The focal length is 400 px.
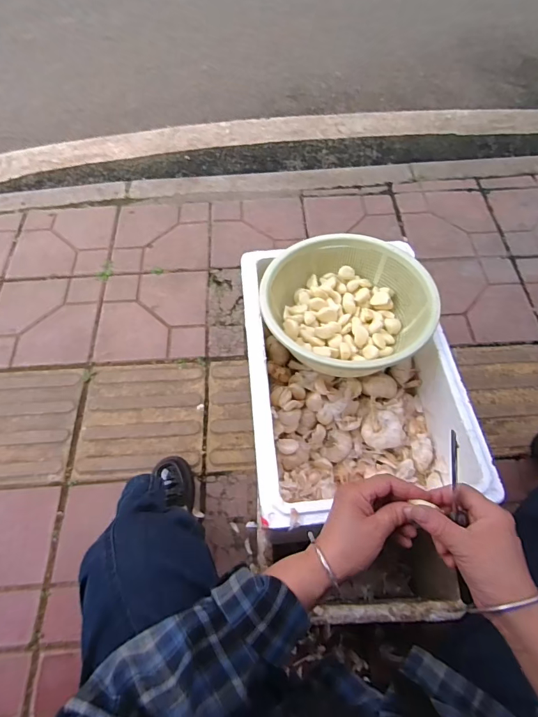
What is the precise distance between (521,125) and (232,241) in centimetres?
134.8

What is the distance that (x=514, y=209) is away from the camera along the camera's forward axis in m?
1.323

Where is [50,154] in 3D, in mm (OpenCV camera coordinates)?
(-832, -777, 1571)

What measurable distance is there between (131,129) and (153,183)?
0.400 meters

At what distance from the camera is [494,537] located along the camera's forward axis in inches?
13.71

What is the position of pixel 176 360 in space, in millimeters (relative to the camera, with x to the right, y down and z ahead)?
(-242, 6, 1057)

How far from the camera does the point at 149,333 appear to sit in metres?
1.099

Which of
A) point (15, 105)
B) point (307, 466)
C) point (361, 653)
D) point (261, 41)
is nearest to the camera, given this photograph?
point (307, 466)

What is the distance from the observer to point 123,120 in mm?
1651

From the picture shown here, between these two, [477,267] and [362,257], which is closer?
[362,257]

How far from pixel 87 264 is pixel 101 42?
1337mm

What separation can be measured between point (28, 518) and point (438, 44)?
8.513 ft

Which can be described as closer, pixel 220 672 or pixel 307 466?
pixel 220 672

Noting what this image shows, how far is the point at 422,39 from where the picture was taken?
79.23 inches

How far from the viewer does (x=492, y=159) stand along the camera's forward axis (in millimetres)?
1505

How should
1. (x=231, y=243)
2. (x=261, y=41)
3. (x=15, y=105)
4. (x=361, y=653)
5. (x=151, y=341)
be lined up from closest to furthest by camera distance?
1. (x=361, y=653)
2. (x=151, y=341)
3. (x=231, y=243)
4. (x=15, y=105)
5. (x=261, y=41)

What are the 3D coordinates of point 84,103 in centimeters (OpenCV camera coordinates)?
(-75.6, -104.6, 169.1)

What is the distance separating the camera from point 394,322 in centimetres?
64.8

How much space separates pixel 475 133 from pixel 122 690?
197.6 centimetres

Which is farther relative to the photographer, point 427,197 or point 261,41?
point 261,41

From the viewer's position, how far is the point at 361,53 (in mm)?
1902

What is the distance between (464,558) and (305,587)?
0.474ft

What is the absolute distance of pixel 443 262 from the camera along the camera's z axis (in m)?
1.215
